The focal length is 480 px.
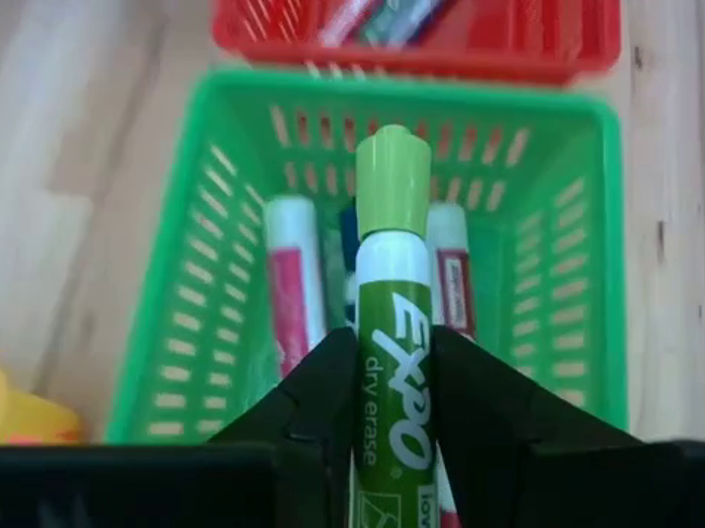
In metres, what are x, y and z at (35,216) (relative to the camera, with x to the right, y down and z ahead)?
(-0.125, -0.019, 0.186)

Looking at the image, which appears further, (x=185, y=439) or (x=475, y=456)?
(x=185, y=439)

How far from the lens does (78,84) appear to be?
7.97 inches

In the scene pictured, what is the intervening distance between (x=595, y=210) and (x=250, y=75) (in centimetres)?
9.8

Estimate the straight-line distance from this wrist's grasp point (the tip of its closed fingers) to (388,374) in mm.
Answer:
21

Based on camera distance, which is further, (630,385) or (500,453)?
(630,385)

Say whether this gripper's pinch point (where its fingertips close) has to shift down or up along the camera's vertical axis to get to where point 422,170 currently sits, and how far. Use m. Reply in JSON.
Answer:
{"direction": "up", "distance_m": 0.041}

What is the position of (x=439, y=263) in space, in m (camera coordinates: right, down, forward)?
(0.027, 0.000, 0.145)

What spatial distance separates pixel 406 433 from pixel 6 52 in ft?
0.786

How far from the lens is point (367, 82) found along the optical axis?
0.420 ft

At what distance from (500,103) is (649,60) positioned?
11.3 cm

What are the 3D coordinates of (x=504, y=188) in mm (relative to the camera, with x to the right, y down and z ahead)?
(49, -25, 154)

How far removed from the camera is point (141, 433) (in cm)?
11.2

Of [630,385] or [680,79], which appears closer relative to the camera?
[630,385]

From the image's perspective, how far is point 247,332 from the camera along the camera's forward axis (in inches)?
6.48

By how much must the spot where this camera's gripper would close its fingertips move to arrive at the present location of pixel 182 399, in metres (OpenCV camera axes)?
(-0.056, 0.017, 0.020)

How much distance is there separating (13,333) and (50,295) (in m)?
0.018

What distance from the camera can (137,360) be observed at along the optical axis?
0.111 meters

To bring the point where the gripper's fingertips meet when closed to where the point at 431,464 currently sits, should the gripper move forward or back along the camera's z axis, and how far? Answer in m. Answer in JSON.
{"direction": "back", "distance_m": 0.024}

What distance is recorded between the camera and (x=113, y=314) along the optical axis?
0.568ft

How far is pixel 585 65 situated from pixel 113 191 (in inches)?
6.68

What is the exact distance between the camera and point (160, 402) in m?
0.119

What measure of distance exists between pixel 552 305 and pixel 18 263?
0.191m

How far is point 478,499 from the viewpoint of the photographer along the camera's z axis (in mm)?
74

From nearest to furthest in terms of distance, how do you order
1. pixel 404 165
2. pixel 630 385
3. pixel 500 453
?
pixel 500 453
pixel 404 165
pixel 630 385

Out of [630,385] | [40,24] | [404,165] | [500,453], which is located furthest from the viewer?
[40,24]

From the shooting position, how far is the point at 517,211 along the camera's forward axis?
16.2 cm
